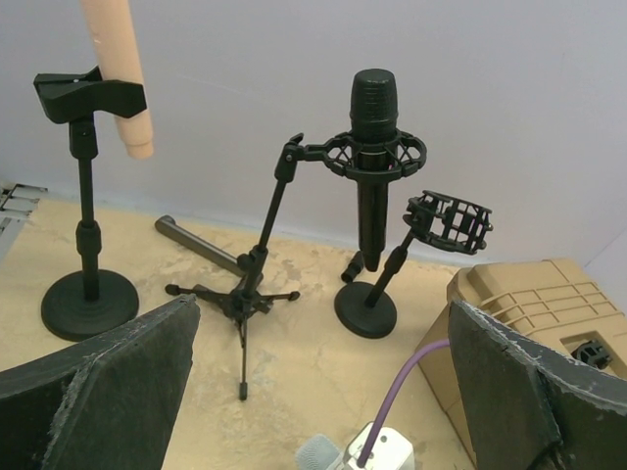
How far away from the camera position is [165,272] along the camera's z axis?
2.119ft

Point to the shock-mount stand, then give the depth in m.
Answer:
[396, 259], 0.611 m

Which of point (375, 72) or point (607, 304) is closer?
point (375, 72)

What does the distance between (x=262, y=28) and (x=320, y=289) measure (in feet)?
1.32

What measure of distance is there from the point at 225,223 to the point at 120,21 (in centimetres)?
45.2

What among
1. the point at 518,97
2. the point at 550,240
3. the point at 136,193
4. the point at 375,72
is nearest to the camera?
the point at 375,72

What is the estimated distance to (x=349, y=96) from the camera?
63.5cm

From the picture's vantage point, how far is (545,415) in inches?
2.93

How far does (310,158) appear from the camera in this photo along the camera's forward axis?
41.6cm

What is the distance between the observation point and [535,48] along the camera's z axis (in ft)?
1.95

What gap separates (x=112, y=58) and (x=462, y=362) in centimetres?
36.8

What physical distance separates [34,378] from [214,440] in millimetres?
469

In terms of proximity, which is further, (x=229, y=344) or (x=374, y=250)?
(x=229, y=344)

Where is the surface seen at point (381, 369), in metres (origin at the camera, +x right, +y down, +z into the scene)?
(0.104, 0.204, 0.631)

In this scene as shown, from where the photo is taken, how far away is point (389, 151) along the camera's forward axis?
1.299ft

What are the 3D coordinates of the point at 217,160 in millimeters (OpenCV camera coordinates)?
(-154, -122, 701)

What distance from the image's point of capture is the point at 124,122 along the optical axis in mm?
403

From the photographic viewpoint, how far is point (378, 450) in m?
0.36
